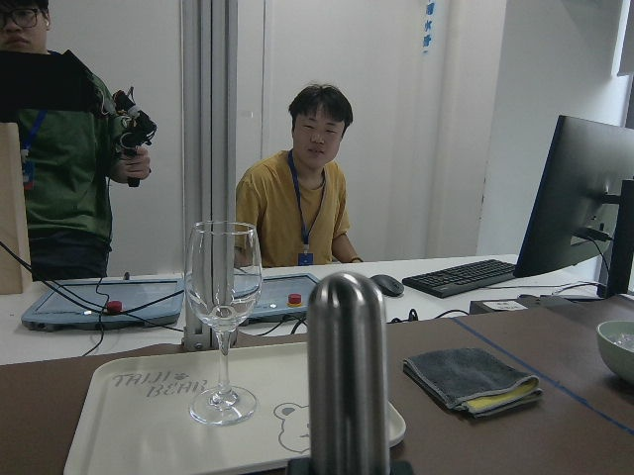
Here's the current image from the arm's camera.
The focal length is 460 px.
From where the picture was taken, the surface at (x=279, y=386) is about 54.1 cm away.
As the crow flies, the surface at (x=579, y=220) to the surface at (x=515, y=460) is 73.6 cm.
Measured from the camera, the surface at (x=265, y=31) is 240.0 cm away.
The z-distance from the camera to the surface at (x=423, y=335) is 70.6 cm.
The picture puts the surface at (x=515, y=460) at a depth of 43.1 cm.
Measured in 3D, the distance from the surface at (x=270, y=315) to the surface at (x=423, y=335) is 37.0 cm.
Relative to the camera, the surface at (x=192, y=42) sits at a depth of 54.0 cm.
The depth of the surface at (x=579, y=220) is 100.5 cm.
